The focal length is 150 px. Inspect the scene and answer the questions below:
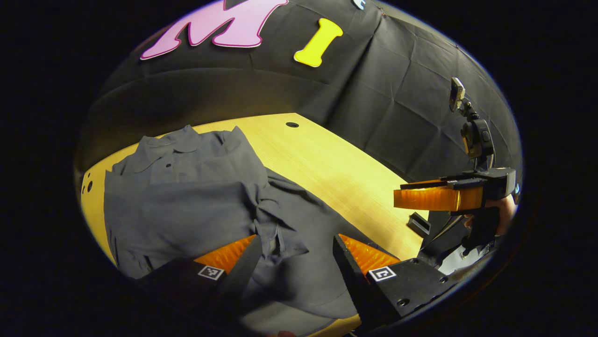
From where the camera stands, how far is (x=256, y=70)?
350 millimetres

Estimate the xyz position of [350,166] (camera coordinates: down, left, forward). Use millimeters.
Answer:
(-20, -152, 413)

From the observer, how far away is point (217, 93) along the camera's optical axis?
1.116 ft

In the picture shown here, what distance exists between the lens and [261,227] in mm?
194

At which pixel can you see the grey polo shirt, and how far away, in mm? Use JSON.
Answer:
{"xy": [187, 206], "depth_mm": 159}

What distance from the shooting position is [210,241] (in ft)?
0.472

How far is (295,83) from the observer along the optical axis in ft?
1.626

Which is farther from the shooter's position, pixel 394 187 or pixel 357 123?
pixel 357 123

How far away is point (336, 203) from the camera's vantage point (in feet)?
0.941

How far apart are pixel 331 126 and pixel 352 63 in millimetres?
444

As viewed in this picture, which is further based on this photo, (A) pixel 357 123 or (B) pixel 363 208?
(A) pixel 357 123

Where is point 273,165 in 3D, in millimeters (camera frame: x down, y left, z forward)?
(-17, 56, 335)

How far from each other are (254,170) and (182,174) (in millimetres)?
151

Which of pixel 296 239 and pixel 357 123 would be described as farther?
pixel 357 123

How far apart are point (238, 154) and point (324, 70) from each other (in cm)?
57.7

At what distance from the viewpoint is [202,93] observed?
0.990 ft

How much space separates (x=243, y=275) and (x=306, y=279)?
11.1 centimetres

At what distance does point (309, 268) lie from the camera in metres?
0.157
